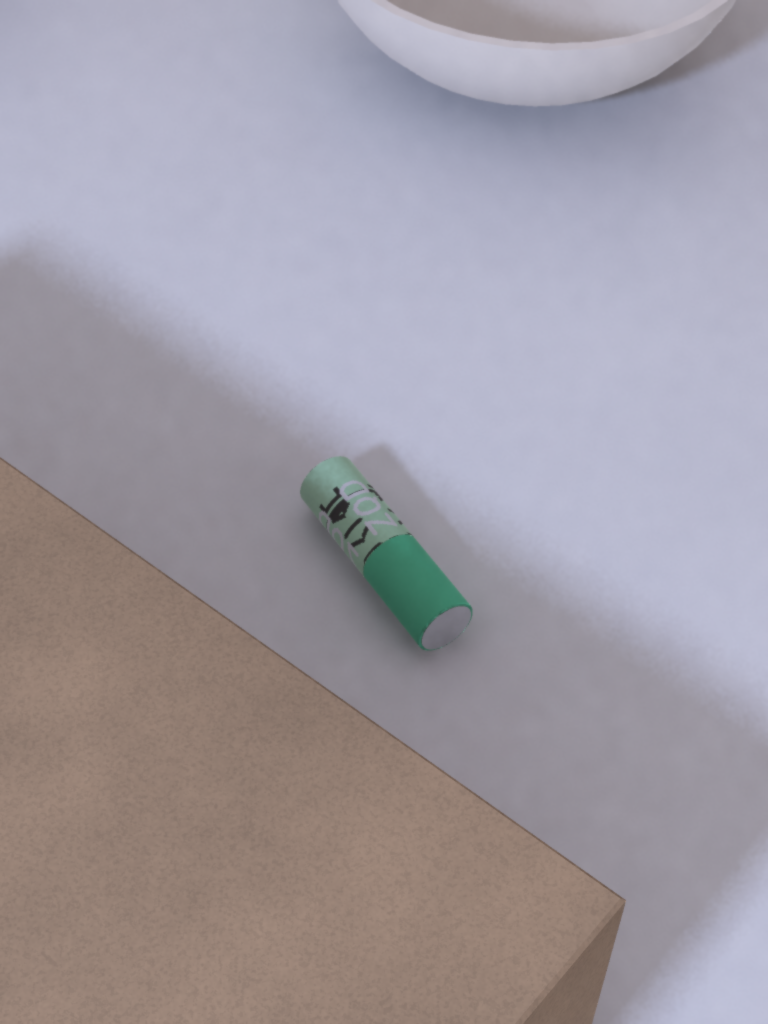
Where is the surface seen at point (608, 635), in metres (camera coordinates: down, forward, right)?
(0.027, 0.426, 0.050)

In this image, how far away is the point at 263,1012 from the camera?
29.9 centimetres

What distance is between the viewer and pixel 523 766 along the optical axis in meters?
0.403

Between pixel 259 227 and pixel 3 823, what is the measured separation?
0.231 meters

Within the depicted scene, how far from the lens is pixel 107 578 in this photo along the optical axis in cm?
35.3

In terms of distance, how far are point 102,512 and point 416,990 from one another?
0.572 feet

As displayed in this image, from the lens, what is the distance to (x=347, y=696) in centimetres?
41.3

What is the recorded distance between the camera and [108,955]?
0.998ft

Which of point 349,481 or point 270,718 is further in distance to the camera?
point 349,481

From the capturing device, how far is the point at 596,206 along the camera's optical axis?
1.705 feet

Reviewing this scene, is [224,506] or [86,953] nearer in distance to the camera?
[86,953]

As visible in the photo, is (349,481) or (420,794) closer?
(420,794)

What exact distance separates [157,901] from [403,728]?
0.107 meters

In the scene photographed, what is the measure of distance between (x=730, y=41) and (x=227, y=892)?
352 mm

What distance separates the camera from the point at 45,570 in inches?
13.92

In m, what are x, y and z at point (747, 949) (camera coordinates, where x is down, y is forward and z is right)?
(0.086, 0.378, 0.071)

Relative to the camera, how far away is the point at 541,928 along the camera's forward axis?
1.018 ft
